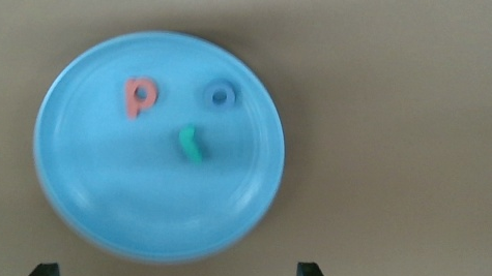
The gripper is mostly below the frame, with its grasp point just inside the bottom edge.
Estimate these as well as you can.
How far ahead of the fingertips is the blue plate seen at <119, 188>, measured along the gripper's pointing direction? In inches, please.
7.3in.
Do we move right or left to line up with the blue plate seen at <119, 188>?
Left.
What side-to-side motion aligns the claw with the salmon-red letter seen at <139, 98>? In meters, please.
Left: 0.043m.
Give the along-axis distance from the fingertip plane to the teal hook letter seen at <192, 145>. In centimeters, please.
17.1cm.
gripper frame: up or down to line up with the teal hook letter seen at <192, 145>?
Up.
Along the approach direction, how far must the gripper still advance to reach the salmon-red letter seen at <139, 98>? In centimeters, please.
16.7cm.
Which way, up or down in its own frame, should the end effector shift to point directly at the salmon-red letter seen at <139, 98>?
Up.
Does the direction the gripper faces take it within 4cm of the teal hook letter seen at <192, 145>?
Yes.
